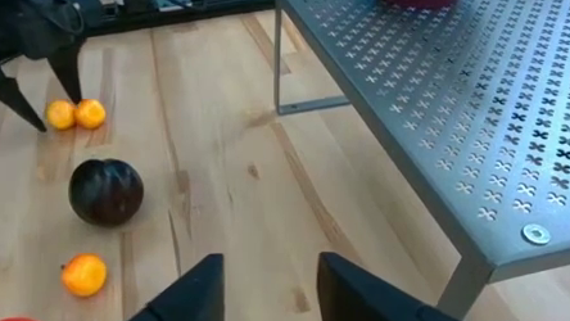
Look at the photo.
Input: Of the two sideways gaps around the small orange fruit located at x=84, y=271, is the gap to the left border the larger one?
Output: no
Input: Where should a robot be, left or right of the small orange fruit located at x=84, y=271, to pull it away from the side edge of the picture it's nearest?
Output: right
